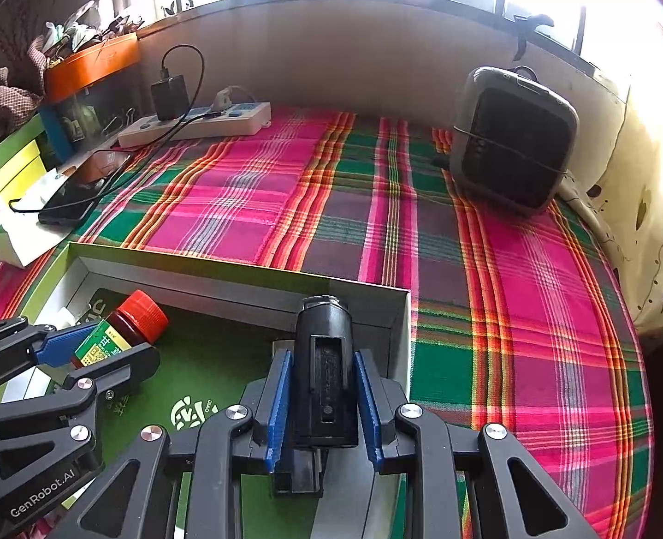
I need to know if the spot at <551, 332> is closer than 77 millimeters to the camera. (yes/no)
No.
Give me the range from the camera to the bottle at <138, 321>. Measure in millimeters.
115 millimeters.
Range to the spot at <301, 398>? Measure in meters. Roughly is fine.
0.10 meters.
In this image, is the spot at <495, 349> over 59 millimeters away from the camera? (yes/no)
Yes.
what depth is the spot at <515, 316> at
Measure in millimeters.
161 millimeters.
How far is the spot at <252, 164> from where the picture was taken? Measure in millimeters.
269 millimeters.
